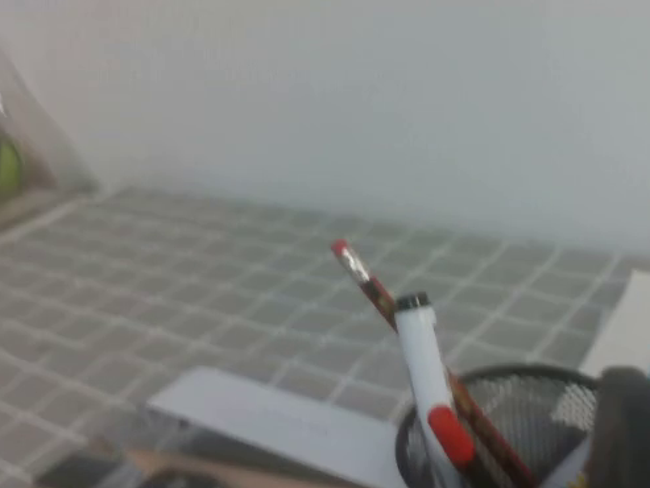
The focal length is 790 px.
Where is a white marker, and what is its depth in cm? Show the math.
Position in the image: (415, 315)
Edges: (415, 402), (451, 395)
Apparent size = sqrt((451 - 415)^2 + (402 - 395)^2) = 37 px
Real size ≈ 1.4 cm
Distance = focal length * real size / apparent size = 790 * 1.4 / 37 = 29.9 cm
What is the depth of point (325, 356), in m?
0.55
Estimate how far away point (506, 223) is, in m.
0.69
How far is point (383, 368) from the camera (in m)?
0.52
